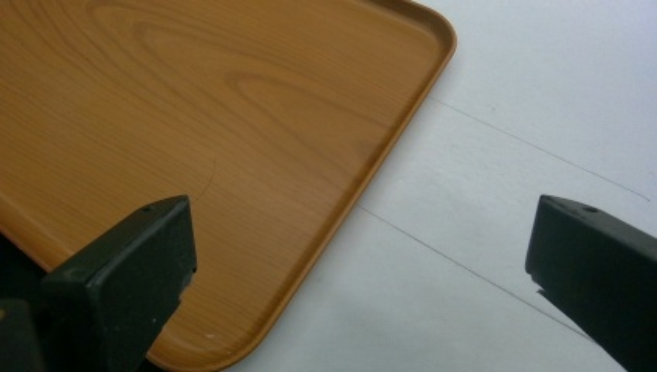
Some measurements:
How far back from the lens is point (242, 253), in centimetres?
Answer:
The camera is 17.3 cm from point (242, 253).
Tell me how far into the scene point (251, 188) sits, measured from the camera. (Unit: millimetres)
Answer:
189 mm, roughly.
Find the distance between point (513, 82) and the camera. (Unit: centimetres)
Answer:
23.1 cm or so.
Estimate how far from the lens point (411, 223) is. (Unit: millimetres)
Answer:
Looks like 185 mm.
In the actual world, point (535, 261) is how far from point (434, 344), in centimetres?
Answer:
I get 8.5 cm.
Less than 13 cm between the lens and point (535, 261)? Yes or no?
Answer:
yes
